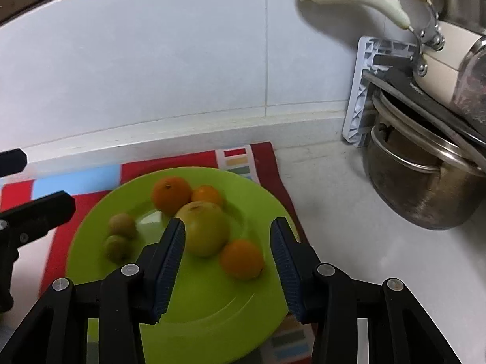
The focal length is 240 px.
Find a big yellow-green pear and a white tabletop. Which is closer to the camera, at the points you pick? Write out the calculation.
Big yellow-green pear: pixel (203, 228), depth ≈ 18.5 cm
White tabletop: pixel (334, 230), depth ≈ 23.0 cm
Depths: 18.5 < 23.0
Closer to the camera: big yellow-green pear
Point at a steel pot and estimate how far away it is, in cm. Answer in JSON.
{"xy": [425, 186], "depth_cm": 18.6}
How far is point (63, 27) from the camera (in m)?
0.203
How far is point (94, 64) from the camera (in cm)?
24.1
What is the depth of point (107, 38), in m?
0.227
